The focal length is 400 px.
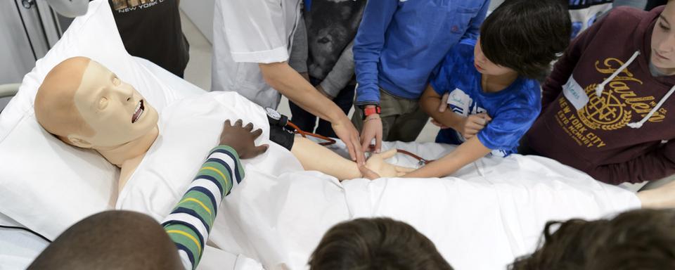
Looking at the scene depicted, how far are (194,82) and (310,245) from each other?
6.74 feet

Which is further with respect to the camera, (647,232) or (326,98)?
(326,98)

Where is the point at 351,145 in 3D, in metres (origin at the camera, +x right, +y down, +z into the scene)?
(0.05, 0.04, 1.45)

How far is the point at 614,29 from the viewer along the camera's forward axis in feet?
4.13

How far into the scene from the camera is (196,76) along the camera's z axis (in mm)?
2836

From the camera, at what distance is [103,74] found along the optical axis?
97 cm

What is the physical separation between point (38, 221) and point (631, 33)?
168 cm

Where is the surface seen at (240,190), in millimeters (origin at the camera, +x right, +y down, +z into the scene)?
(-265, 151, 1105)

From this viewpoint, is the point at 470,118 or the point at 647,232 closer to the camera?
the point at 647,232

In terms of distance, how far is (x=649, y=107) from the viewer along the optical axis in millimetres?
1210

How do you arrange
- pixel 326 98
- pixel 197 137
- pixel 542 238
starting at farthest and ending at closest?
pixel 326 98, pixel 197 137, pixel 542 238

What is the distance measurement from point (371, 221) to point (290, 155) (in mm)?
779

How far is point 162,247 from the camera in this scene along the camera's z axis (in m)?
0.62

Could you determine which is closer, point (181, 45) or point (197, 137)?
point (197, 137)

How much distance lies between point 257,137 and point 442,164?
630 mm

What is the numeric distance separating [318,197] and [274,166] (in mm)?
191

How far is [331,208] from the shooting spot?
1.11 meters

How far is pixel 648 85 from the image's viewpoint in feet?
3.89

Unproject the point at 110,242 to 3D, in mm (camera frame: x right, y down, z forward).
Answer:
(-319, 151, 568)

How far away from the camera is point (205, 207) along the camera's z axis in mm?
890

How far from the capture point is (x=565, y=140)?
4.75 ft

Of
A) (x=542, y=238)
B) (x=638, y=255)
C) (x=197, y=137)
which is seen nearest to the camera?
(x=638, y=255)

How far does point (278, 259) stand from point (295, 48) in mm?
786
